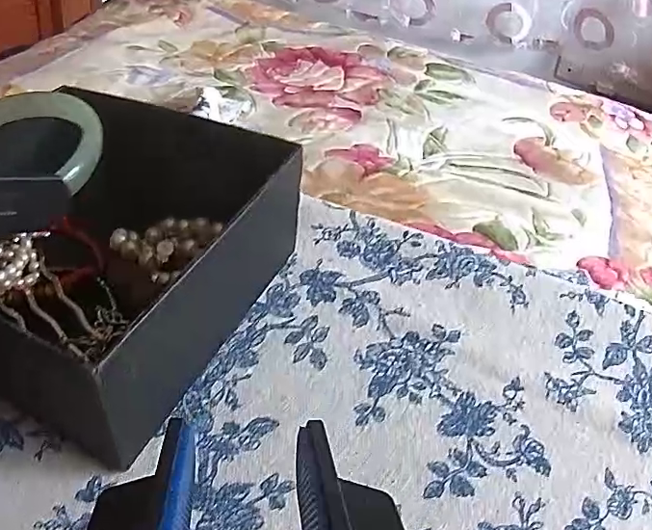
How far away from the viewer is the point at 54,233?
0.23 m

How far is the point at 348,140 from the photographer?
92.5cm

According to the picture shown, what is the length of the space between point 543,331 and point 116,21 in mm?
1186

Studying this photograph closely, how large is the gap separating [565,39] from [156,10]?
1.34 meters

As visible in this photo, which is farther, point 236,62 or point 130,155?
point 236,62

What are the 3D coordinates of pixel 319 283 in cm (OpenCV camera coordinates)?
(-0.3, 0.8, 25.4)

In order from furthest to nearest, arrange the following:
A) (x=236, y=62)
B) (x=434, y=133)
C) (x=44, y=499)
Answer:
(x=236, y=62) > (x=434, y=133) > (x=44, y=499)

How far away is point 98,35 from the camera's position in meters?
1.08

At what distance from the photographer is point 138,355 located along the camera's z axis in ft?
0.52

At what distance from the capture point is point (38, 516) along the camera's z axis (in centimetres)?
15.9

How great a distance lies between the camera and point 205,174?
24.5 centimetres

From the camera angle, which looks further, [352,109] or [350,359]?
[352,109]

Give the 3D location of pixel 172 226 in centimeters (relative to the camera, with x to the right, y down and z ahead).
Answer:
(-6.1, -1.6, 23.3)

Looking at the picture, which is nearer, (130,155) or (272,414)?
(272,414)

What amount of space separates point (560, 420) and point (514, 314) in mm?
56

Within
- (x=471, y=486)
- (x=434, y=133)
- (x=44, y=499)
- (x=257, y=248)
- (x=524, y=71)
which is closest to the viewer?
(x=44, y=499)

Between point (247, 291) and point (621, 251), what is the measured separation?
2.430 feet

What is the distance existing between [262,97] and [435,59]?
416mm

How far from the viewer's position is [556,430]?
0.21 m

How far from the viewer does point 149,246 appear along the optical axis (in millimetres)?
228

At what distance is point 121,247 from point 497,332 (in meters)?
0.16

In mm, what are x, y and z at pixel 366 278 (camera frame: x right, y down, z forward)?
(18, 6, 261)

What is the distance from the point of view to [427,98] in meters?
1.09
